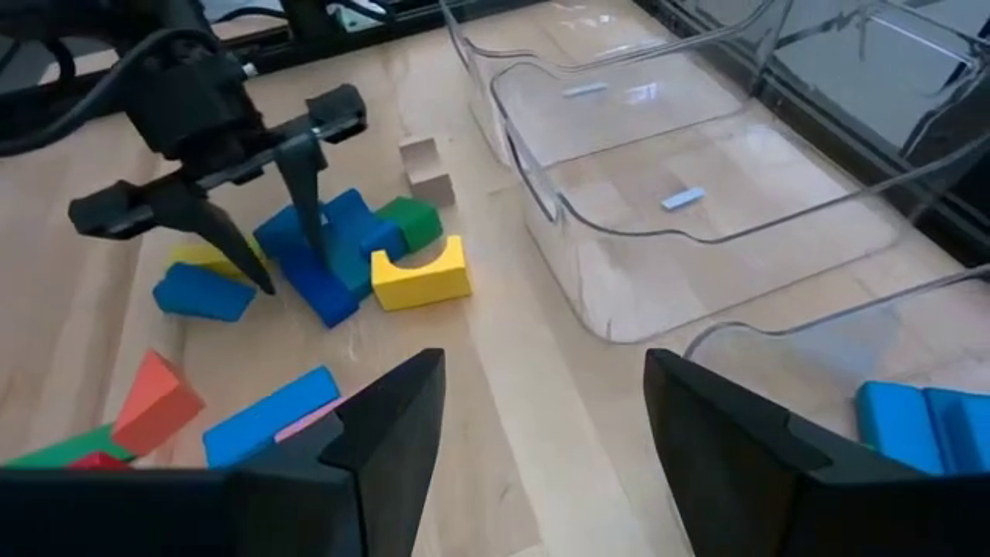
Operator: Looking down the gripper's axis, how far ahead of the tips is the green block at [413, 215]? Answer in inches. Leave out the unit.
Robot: 10.1
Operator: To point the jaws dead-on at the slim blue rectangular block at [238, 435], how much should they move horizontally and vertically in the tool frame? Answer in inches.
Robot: 6.2 left, then 4.9 down
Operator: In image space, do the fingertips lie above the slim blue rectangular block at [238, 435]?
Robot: yes
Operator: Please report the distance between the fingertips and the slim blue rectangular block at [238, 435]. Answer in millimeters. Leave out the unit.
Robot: 241
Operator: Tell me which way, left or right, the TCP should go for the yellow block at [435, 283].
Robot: left
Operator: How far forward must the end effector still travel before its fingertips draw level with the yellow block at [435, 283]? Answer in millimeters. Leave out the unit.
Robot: 206
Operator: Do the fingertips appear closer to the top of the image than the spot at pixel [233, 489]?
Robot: yes
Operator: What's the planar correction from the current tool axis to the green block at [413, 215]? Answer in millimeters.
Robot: 73 left, then 27 down
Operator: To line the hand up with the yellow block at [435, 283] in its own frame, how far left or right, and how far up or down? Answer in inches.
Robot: 2.1 left, then 2.4 down
